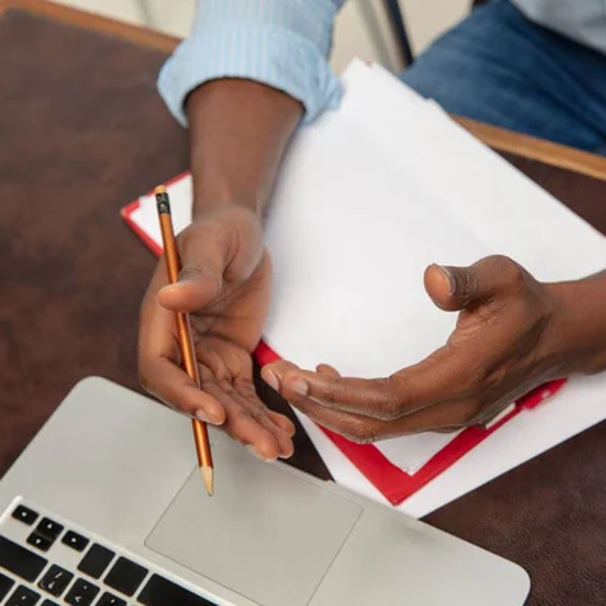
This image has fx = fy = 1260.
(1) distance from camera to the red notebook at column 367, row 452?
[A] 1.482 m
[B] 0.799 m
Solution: [B] 0.799 m
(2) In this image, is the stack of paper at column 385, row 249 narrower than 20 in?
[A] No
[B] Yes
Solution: [B] Yes
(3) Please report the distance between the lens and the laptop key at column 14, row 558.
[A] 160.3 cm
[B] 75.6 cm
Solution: [B] 75.6 cm
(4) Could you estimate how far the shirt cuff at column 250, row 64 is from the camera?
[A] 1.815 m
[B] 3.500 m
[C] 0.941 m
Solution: [C] 0.941 m
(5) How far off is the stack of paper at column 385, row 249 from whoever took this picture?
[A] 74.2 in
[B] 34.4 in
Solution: [B] 34.4 in
